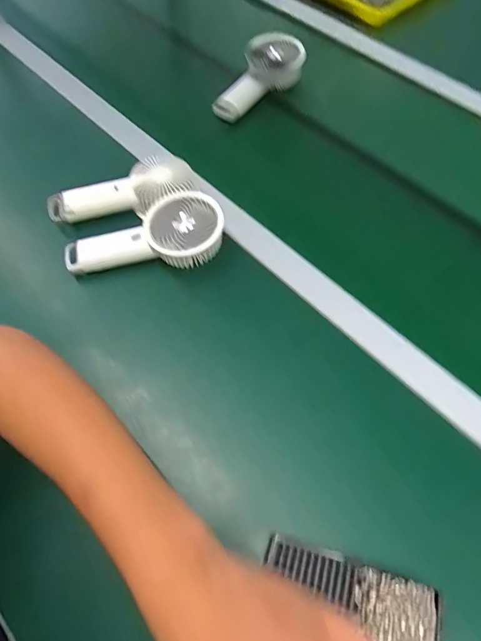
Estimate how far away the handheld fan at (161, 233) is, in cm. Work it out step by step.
Opposite edges: (65, 247), (222, 238)
True size ≈ 18.2 cm
Size in pixels = √((222 - 65)² + (247 - 238)²) = 157 px
Focal length ≈ 400 px
Depth = focal length × true size / size in pixels = 400 × 18.2 / 157 = 46.4 cm
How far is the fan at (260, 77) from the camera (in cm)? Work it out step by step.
Opposite edges: (284, 33), (232, 123)
True size ≈ 16.9 cm
Size in pixels = √((284 - 232)² + (123 - 33)²) = 104 px
Depth = focal length × true size / size in pixels = 400 × 16.9 / 104 = 65.0 cm
